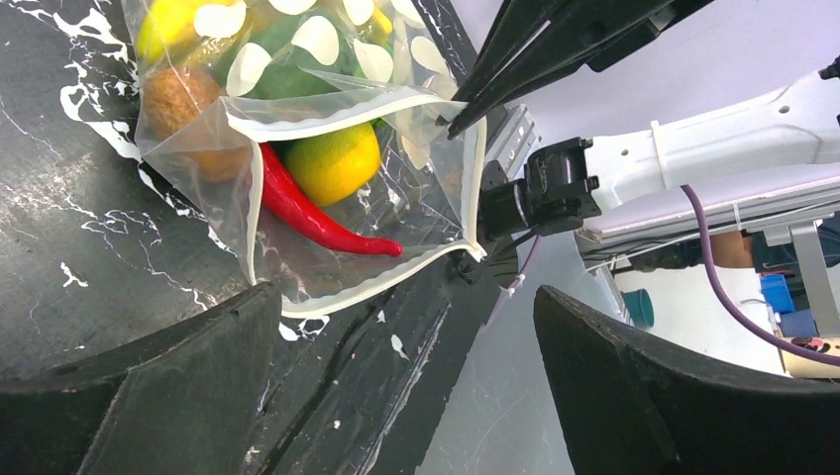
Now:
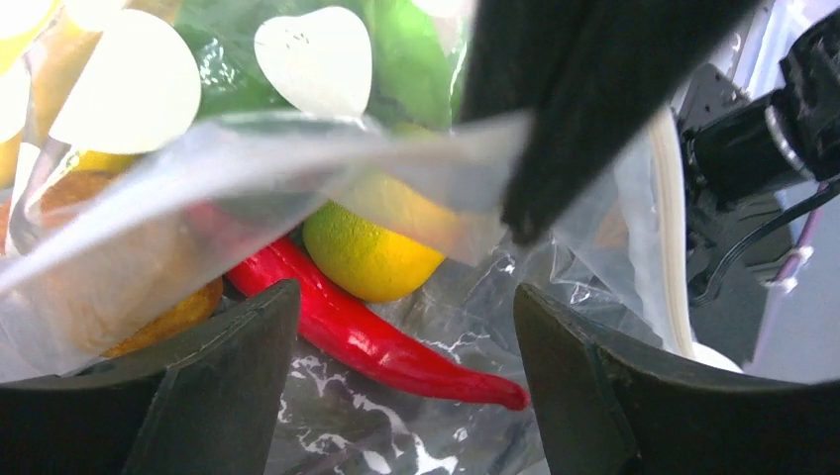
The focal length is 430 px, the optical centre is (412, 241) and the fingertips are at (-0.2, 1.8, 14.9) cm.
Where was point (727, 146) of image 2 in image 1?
[495, 202]
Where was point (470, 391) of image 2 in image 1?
[372, 246]
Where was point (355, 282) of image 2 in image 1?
[315, 185]
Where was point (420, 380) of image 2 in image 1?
[343, 242]
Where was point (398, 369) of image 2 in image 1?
[332, 235]
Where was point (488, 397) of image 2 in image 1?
[381, 249]
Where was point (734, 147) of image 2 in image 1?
[498, 203]
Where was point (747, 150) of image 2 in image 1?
[503, 206]
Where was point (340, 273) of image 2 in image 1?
[308, 179]
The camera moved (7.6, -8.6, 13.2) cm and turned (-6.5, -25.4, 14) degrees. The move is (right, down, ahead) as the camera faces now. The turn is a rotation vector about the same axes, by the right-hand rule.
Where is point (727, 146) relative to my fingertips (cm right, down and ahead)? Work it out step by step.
Match in image 1: (495, 202)
Lens distortion: small
With the camera's turn undone = (495, 202) rotated by (6.5, 25.4, -14) degrees = (708, 87)
Shift in y = 87 − 146 = -59 px
Pixels from centre = 87 − 241 = -154 px
Depth = (focal length × move down − pixels from centre × move ahead) ÷ shift = (430 × (-8.6) − (-154) × 13.2) ÷ (-59) = (-3698 − (-2032.8)) ÷ (-59) = -1665.2 ÷ (-59) = 28.2 cm
Right of the camera ≈ 21.0 cm
Down from the camera ≈ -6.3 cm
From the fingertips = (right, down, depth) − fingertips = (21.0, -6.3, 28.2) − (-0.2, 1.8, 14.9) = (21.2, -8.1, 13.3) cm
Between the fingers? no
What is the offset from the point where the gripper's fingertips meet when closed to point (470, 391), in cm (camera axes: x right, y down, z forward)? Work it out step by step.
Match in image 1: (372, 246)
Lens distortion: small
With the camera's turn undone = (372, 246) rotated by (6.5, 25.4, -14) degrees = (564, 181)
Shift in y = 181 − 391 = -210 px
Pixels from centre = 181 − 241 = -60 px
Depth = (focal length × move down − pixels from centre × move ahead) ÷ shift = (430 × (-8.6) − (-60) × 13.2) ÷ (-210) = (-3698 − (-792)) ÷ (-210) = -2906 ÷ (-210) = 13.8 cm
Right of the camera = (x − centre x) × depth ÷ focal length = (470 − 412) × 13.8 ÷ 430 = 1.9 cm
Down from the camera = (y − centre y) × depth ÷ focal length = (391 − 241) × 13.8 ÷ 430 = 4.8 cm
From the fingertips = (right, down, depth) − fingertips = (1.9, 4.8, 13.8) − (-0.2, 1.8, 14.9) = (2.1, 3.0, -1.1) cm
Between the fingers? maybe
